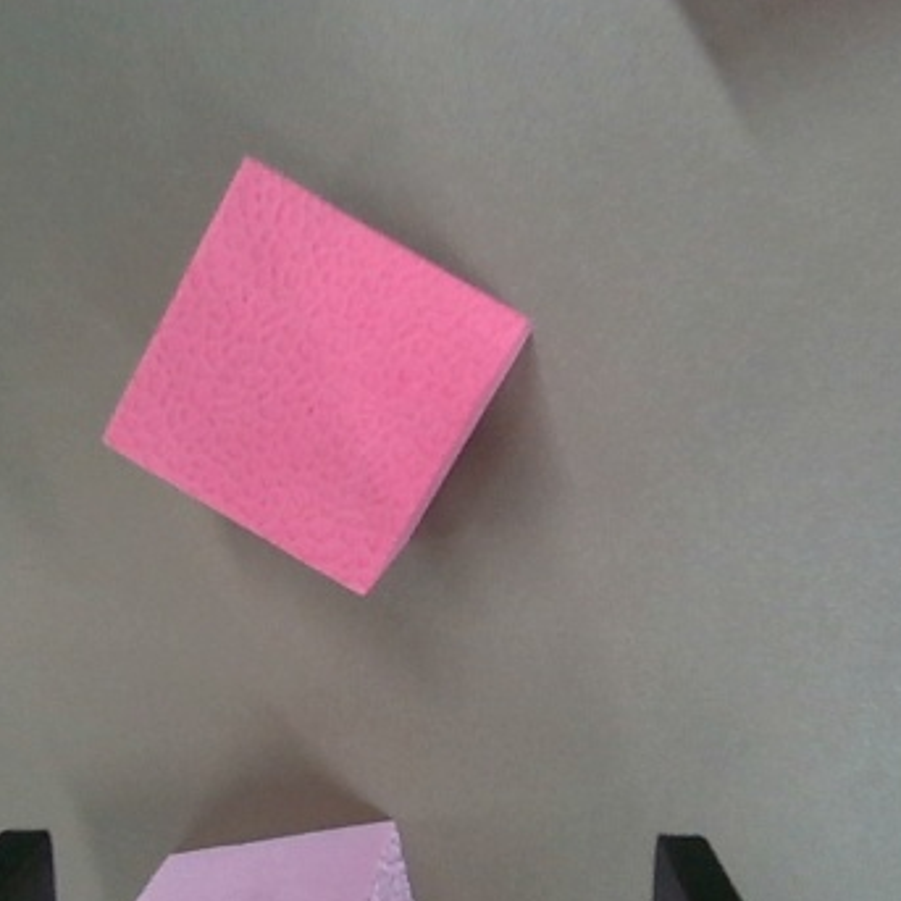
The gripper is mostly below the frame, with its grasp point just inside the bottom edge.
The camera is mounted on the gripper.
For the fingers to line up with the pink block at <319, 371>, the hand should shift 0.8 cm to the left.
